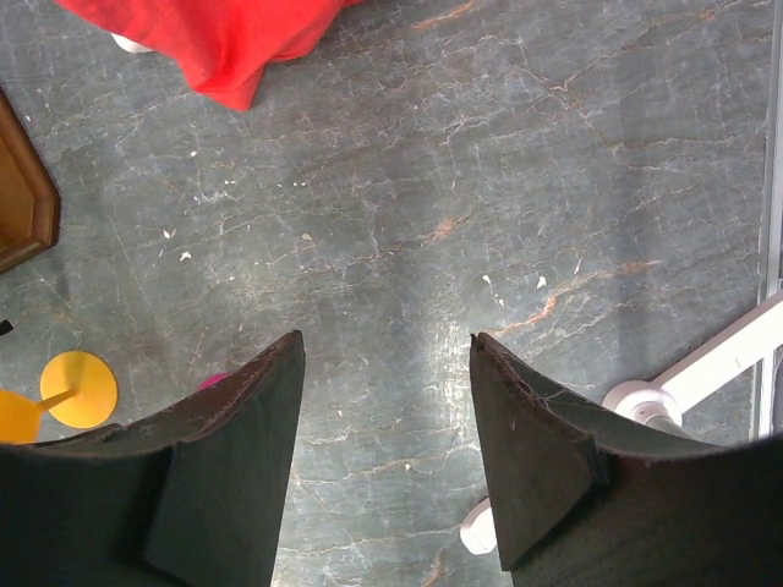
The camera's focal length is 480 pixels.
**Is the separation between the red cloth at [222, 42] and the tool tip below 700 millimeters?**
Yep

